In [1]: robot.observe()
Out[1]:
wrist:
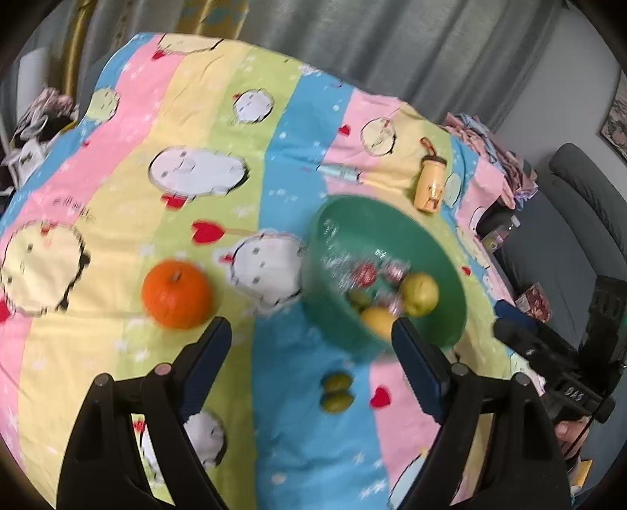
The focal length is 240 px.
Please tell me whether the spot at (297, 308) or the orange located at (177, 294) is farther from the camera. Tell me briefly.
It's the spot at (297, 308).

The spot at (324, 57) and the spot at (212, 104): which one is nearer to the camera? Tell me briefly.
I'd say the spot at (212, 104).

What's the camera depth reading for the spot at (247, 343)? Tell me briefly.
Estimated at 201 millimetres.

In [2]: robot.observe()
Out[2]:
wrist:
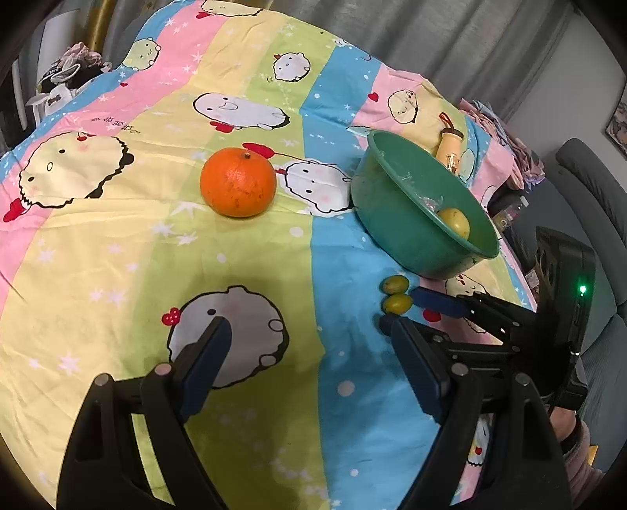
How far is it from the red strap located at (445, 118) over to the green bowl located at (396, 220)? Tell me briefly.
They're about 525 millimetres apart.

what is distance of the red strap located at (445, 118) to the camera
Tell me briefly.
Approximately 497 millimetres.

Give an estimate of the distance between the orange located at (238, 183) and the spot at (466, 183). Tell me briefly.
Approximately 734 millimetres.

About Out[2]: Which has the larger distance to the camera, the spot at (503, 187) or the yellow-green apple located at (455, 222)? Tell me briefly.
the spot at (503, 187)

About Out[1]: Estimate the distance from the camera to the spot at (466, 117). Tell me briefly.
Approximately 621 millimetres.

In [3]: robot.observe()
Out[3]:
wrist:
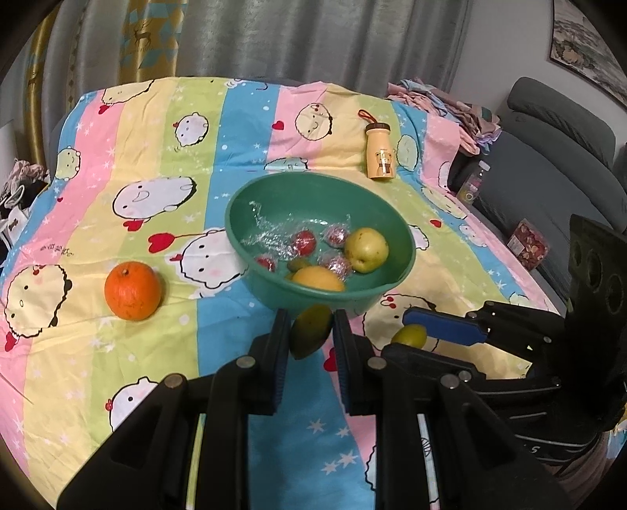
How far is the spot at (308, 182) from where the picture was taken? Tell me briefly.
The depth is 320 millimetres.

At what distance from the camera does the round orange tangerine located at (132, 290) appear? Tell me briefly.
It's 175 millimetres away.

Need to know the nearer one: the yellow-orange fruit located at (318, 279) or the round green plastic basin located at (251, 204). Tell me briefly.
The yellow-orange fruit is nearer the lens.

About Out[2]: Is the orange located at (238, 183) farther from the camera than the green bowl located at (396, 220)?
No

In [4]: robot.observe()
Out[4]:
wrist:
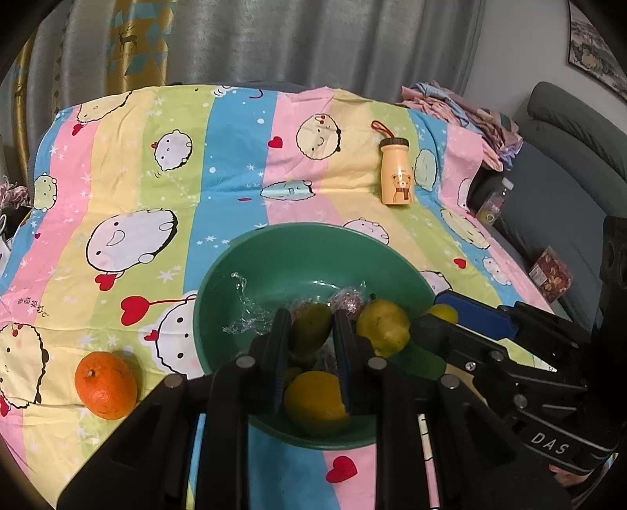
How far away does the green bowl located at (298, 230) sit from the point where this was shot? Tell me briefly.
240 millimetres or so.

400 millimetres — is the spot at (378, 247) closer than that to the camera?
Yes

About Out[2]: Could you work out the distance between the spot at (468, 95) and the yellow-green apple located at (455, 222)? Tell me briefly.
Close to 1169 millimetres.

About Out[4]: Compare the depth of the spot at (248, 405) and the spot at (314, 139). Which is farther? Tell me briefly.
The spot at (314, 139), I'd say.

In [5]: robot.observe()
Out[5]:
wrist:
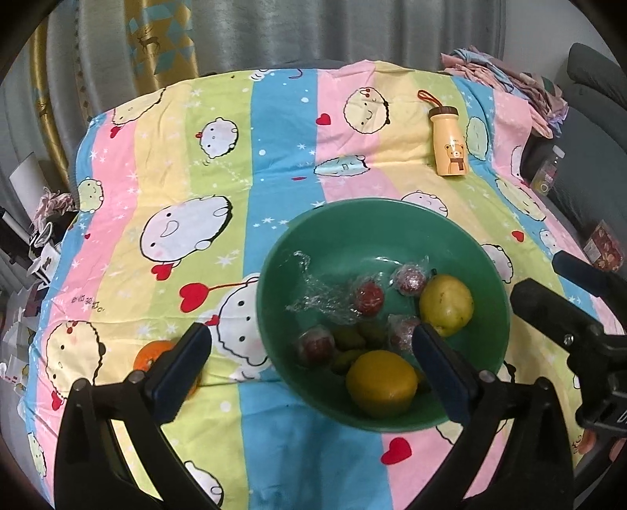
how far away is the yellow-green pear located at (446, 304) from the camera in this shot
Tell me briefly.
It's about 183 millimetres away.

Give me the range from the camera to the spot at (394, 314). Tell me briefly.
Around 228 millimetres.

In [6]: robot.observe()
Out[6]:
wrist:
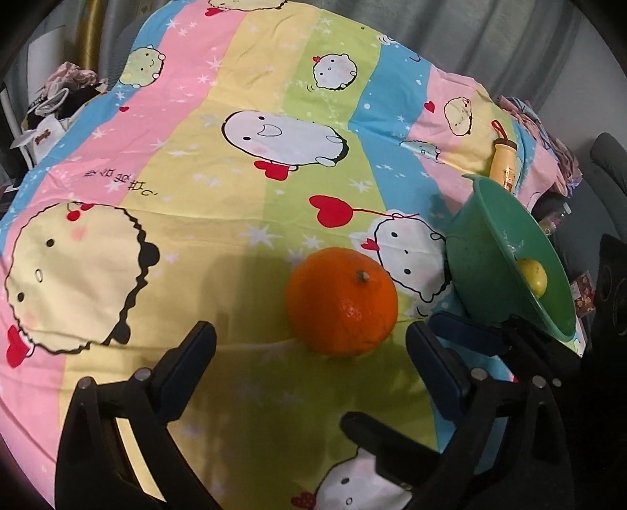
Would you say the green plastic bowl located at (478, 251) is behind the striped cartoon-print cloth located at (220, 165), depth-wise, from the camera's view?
No

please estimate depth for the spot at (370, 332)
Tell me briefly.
The spot at (370, 332) sits about 113 millimetres away.

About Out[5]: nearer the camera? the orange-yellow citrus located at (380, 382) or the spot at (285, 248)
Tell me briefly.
the orange-yellow citrus located at (380, 382)

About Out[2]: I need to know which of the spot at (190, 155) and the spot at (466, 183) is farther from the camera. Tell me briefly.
Probably the spot at (466, 183).

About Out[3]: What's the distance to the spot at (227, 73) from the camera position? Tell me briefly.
Around 656 millimetres.

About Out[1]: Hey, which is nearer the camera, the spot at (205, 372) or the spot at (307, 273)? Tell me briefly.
The spot at (205, 372) sits closer.

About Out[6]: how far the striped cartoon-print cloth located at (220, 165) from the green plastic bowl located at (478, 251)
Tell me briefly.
About 244 millimetres, straight-line.

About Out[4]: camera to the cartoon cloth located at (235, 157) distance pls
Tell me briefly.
Somewhere near 396 millimetres.

